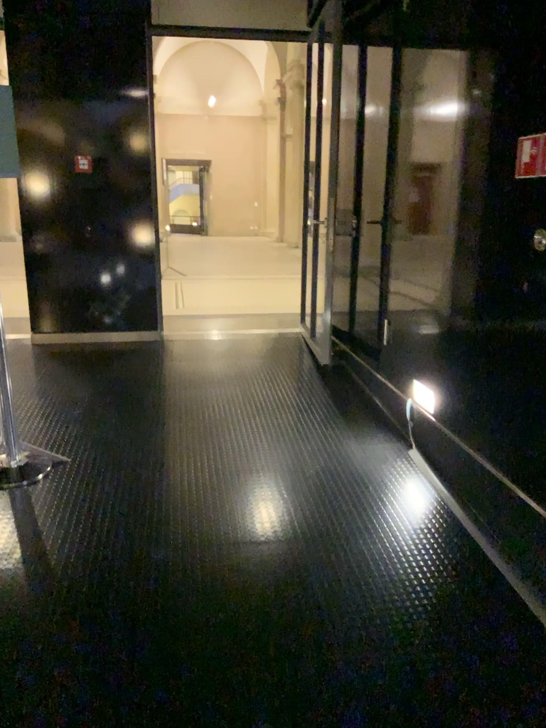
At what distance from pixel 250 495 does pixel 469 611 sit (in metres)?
1.11

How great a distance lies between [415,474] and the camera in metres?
3.09

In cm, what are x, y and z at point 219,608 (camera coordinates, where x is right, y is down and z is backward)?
(-19, 89, -214)

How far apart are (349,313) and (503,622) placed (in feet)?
8.39

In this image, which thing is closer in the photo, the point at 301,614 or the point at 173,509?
the point at 301,614

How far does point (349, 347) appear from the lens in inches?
171

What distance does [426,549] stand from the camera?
8.19ft

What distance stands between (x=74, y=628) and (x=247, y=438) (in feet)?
5.28

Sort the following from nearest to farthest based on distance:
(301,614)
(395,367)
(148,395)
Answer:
(301,614), (395,367), (148,395)

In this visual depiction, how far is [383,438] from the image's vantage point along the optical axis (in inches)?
141

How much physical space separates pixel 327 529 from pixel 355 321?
6.61 feet

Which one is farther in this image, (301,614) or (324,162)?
(324,162)

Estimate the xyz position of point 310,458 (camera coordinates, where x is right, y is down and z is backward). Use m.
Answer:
(0.20, 0.55, -3.27)

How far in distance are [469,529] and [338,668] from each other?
1.01 metres

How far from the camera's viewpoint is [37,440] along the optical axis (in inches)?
131

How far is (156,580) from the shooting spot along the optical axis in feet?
7.47

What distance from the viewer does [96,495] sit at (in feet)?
9.36

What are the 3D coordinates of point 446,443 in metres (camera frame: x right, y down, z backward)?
(0.87, 0.43, -3.02)

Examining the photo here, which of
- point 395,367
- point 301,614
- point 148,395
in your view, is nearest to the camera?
point 301,614

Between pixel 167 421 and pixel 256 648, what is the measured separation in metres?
1.91

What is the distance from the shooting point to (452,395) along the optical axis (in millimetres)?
3232

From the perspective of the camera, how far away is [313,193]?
167 inches

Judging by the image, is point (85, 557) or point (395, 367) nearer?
point (85, 557)
